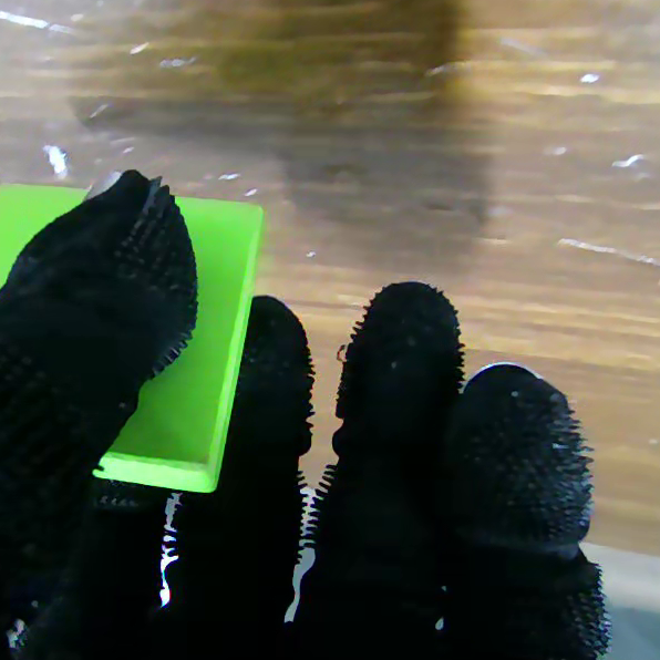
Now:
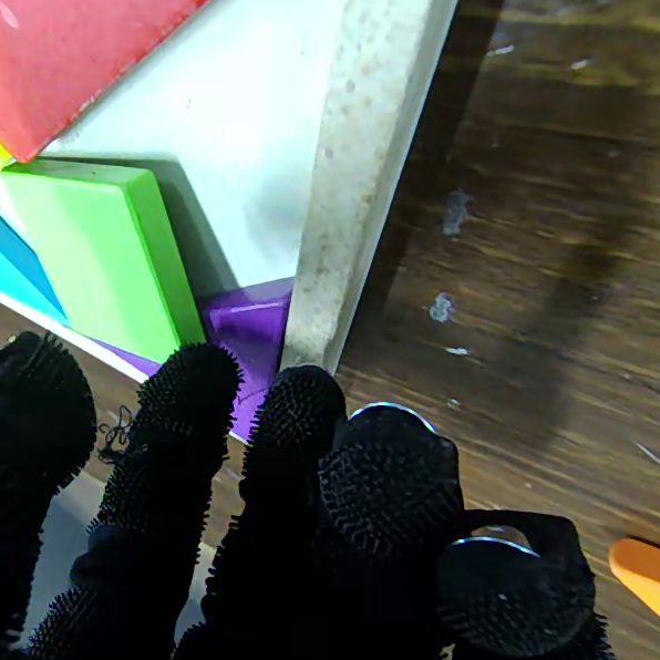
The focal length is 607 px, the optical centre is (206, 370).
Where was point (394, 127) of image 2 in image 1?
out of view
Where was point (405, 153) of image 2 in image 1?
out of view
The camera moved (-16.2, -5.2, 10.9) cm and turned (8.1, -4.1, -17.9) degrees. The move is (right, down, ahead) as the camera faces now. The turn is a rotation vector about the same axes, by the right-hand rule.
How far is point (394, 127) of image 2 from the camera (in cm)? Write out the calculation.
Same point in image 1: out of view, so can't triangulate
Depth ≈ 7.6 cm
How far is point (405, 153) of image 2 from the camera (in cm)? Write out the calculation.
Same point in image 1: out of view, so can't triangulate
Depth ≈ 8.8 cm
